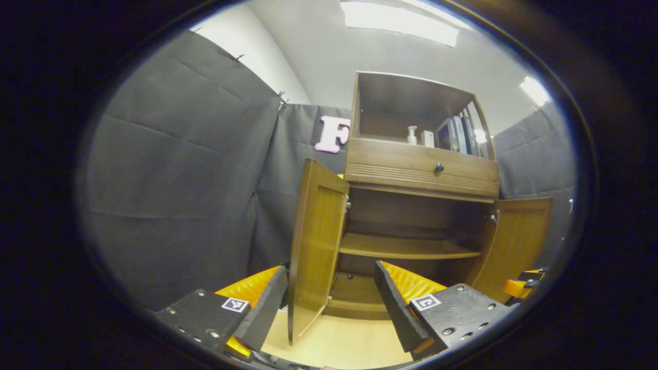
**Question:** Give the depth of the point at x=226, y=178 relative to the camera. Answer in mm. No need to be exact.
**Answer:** 804

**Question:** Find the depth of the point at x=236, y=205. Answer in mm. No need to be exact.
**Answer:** 883

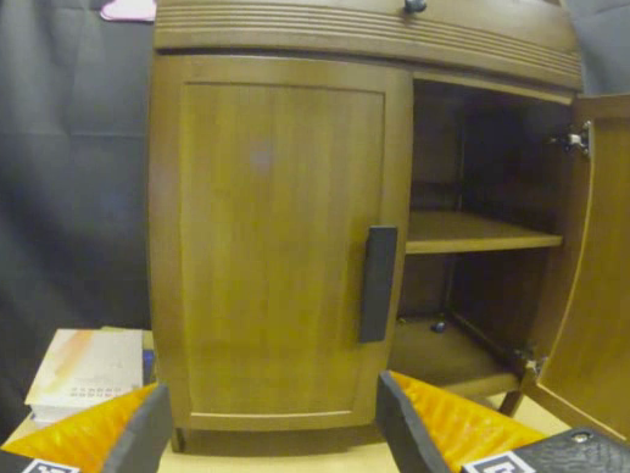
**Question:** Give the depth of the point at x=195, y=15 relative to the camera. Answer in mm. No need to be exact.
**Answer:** 99

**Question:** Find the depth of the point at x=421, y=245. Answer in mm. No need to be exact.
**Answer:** 136

